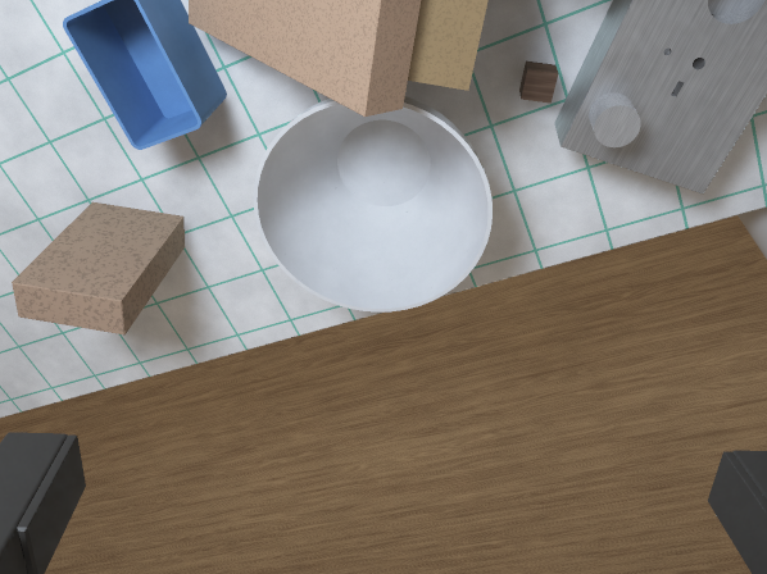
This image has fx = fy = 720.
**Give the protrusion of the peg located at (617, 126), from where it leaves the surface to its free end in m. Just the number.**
0.026

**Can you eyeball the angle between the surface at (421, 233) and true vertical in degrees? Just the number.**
35

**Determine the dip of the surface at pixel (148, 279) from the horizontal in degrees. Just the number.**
90

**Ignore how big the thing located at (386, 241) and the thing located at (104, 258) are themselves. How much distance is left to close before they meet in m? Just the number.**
0.104

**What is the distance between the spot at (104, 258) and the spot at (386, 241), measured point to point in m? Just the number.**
0.227

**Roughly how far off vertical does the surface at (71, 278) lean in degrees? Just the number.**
0

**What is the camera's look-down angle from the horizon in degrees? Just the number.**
56

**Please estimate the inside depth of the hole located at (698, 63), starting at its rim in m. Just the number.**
0.016

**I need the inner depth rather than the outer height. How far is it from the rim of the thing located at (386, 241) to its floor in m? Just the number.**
0.086

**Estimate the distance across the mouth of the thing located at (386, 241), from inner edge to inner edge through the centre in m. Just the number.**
0.164

